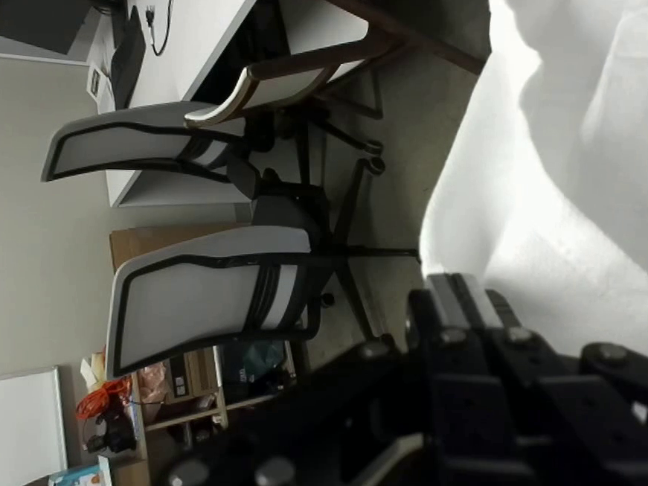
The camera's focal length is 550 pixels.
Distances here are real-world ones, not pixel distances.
Between the point at (x=547, y=359) and the point at (x=204, y=254), the distance is 1.3 m.
Of the point at (x=501, y=448) and the point at (x=50, y=154), the more remote from the camera is the point at (x=50, y=154).
Looking at the point at (x=547, y=359) and the point at (x=204, y=254), the camera sits closer to the point at (x=547, y=359).
The point at (x=353, y=10) appears at a camera distance of 1.2 m.
The distance between the lens and the point at (x=108, y=26) is 2.0 m.
The estimated depth of the point at (x=95, y=435) from the camera is 1.9 m.
